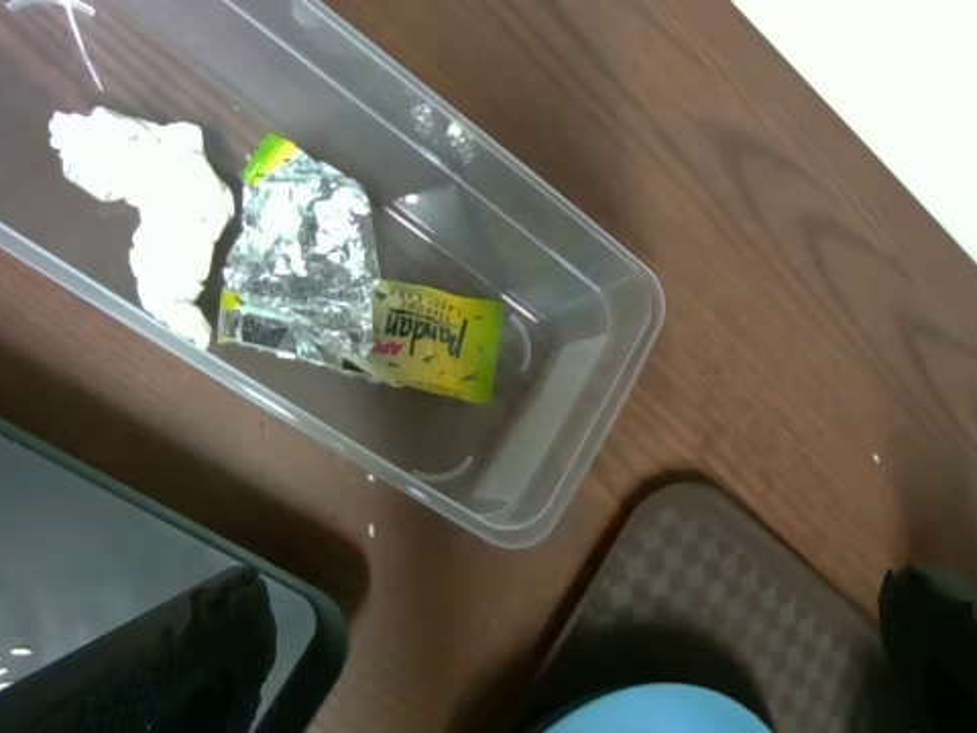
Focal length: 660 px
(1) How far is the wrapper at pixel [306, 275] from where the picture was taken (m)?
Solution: 0.30 meters
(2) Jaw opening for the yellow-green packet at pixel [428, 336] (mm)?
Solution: 63 millimeters
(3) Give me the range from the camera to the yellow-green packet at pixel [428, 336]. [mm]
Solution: 330 millimeters
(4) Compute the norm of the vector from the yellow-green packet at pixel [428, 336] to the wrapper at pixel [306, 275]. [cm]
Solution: 6 centimeters
